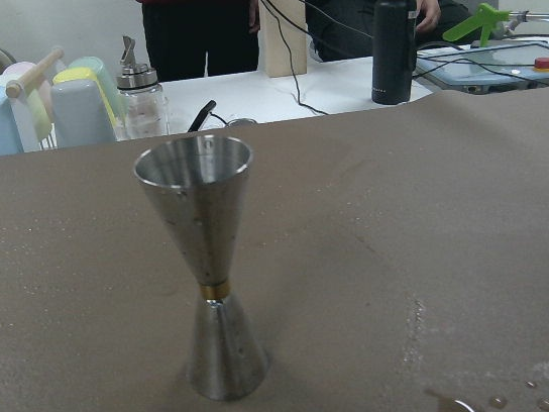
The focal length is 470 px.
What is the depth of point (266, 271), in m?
0.302
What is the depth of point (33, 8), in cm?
215.3
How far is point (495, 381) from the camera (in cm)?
21.4
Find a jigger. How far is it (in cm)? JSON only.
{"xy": [202, 207], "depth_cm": 17.2}
